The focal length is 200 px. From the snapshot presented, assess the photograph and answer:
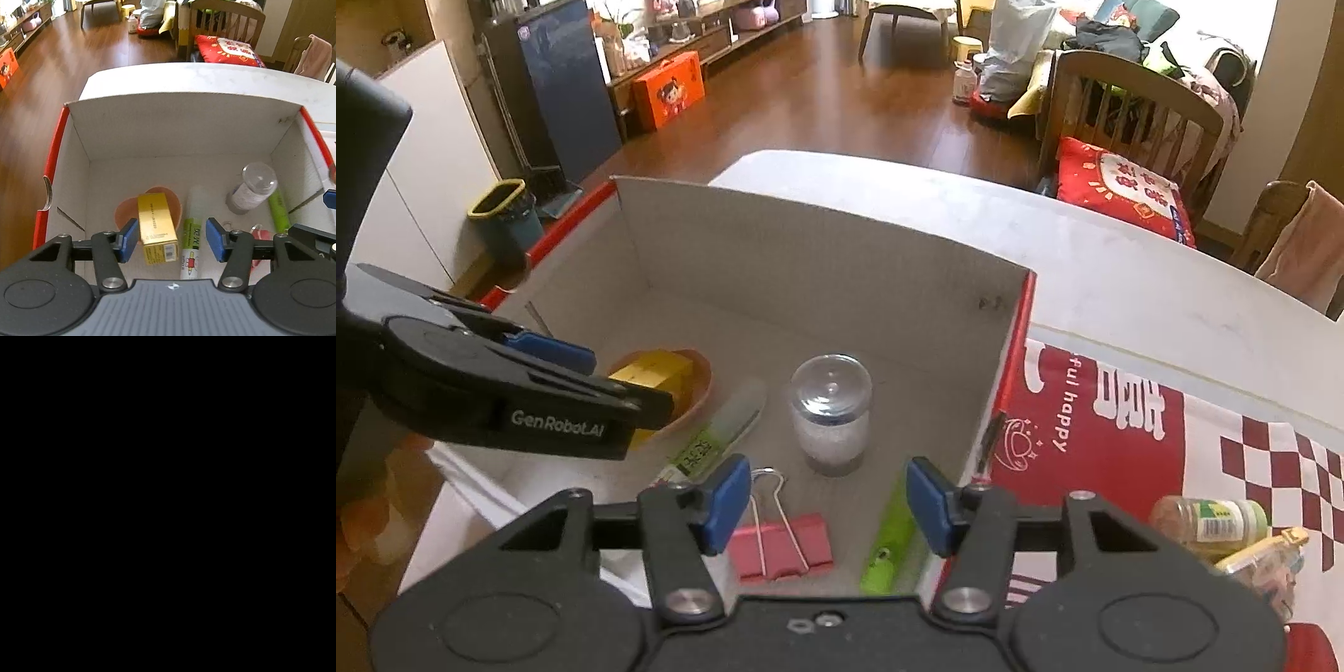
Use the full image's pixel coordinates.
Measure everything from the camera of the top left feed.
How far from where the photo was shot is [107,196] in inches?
9.87

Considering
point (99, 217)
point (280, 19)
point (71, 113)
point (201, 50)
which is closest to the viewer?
point (71, 113)

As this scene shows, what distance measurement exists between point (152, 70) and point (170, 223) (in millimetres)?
343

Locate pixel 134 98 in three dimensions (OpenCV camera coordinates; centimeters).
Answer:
(-3.5, -7.1, 19.9)

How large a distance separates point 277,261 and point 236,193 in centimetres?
15.8

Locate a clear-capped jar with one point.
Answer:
(252, 189)

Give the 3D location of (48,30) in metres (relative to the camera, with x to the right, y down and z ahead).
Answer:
(-1.987, -2.285, 2.388)

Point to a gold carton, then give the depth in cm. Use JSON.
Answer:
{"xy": [157, 228], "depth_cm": 17.9}

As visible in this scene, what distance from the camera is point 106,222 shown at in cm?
23.4

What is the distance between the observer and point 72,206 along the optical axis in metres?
0.19

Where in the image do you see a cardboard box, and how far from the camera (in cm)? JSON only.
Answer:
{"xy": [183, 129], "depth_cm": 24.2}

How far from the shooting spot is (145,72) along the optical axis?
39.8 cm

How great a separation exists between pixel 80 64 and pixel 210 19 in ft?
4.25

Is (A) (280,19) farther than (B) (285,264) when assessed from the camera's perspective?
Yes

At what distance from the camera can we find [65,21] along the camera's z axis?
2591 mm

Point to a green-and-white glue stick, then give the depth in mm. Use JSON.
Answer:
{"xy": [192, 237], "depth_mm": 213}

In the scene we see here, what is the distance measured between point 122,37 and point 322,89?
2327mm

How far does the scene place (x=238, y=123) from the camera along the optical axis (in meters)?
0.24

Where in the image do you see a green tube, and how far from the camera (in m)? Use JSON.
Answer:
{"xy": [280, 210], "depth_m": 0.236}

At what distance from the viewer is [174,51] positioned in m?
1.86

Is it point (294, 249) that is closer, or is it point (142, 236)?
point (294, 249)

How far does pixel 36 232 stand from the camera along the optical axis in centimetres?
12.1
